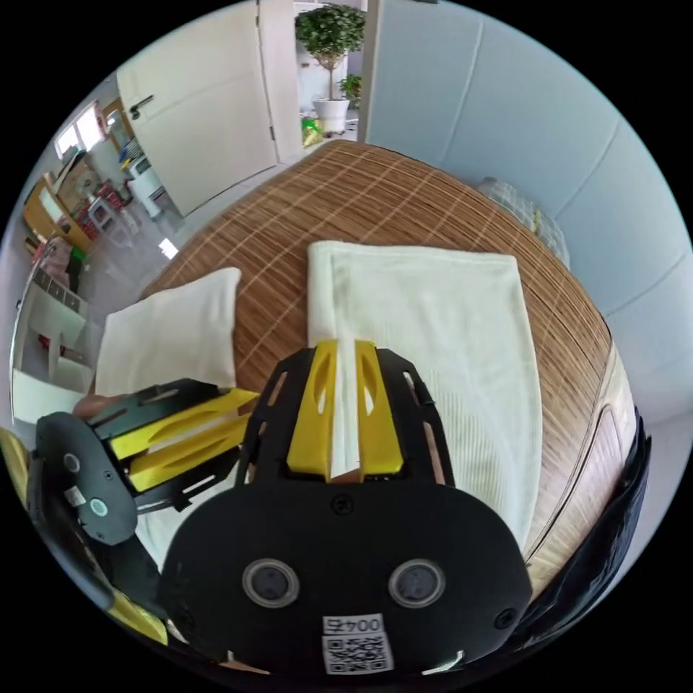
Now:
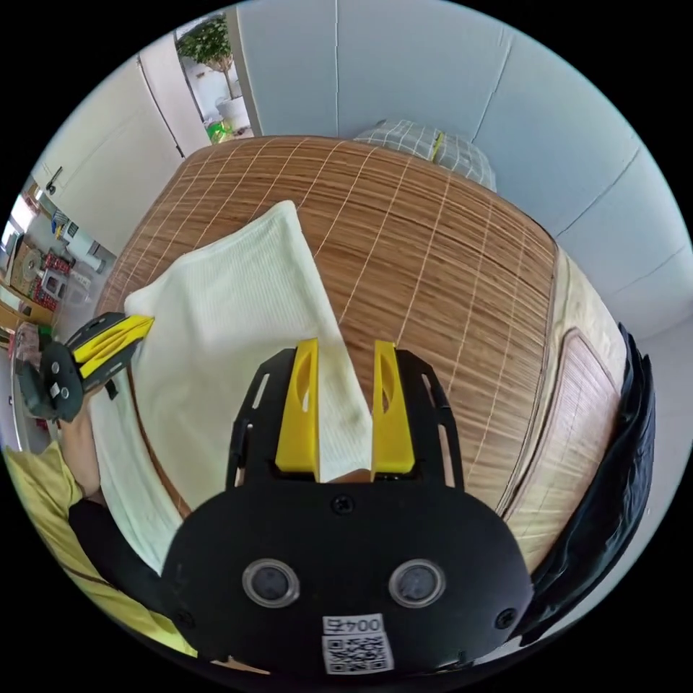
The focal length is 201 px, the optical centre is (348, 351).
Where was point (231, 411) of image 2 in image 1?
hidden
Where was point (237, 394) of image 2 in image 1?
hidden
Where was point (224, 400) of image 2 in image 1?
hidden
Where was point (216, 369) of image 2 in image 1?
hidden
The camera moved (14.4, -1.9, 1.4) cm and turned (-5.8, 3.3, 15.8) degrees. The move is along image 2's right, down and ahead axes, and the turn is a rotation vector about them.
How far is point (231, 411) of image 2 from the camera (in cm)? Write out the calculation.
In image 1: hidden, so can't triangulate
Depth ≈ 14.5 cm
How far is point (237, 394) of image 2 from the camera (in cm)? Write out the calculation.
In image 1: hidden, so can't triangulate
Depth ≈ 14.8 cm
